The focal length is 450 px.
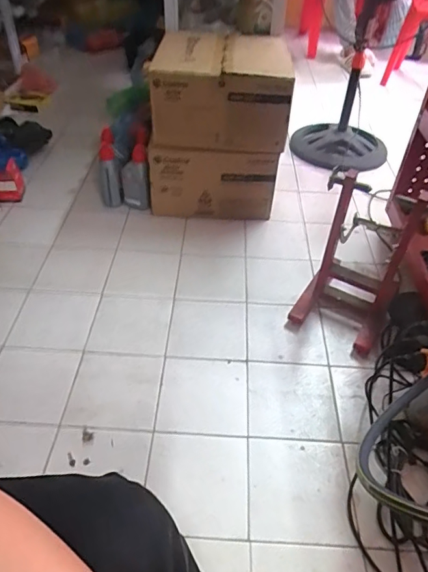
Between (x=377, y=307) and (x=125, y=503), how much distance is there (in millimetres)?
940

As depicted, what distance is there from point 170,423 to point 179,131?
84.0 cm

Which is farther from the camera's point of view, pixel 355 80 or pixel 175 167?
pixel 355 80

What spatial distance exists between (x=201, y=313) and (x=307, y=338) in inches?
11.44

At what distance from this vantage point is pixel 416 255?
131.8 cm

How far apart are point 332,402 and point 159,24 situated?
2.21 metres

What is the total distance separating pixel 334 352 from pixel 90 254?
2.607 feet

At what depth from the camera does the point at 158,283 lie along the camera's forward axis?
129.2 centimetres

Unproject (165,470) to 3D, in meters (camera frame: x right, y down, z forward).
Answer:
(-0.097, 0.367, 0.889)

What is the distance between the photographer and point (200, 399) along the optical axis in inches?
40.09

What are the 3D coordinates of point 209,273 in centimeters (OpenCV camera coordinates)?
(-1.3, -3.7, 135.1)

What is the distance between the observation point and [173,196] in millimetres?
1495

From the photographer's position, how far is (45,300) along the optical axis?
1.24 m

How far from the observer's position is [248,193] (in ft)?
4.96

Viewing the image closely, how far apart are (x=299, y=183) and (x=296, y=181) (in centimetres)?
2.0

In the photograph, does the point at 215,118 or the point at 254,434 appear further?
the point at 215,118

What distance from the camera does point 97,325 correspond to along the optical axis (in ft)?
3.84

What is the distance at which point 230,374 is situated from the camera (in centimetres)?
107.4

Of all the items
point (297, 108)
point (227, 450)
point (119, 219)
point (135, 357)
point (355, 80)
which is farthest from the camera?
point (297, 108)

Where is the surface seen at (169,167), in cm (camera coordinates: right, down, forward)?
(-14.1, -37.2, 140.4)

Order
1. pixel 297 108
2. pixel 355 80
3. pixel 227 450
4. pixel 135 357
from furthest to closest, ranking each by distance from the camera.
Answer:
pixel 297 108 > pixel 355 80 > pixel 135 357 > pixel 227 450

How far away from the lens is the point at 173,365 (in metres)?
1.09

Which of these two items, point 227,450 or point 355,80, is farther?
point 355,80
